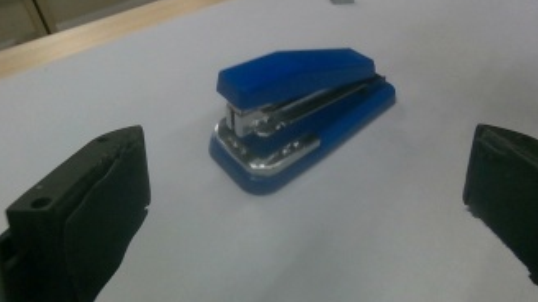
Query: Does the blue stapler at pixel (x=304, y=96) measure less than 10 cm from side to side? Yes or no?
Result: yes
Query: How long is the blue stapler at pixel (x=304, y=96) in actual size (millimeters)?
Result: That's around 115 mm.
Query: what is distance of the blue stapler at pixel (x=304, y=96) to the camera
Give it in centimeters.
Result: 21.4 cm, roughly.
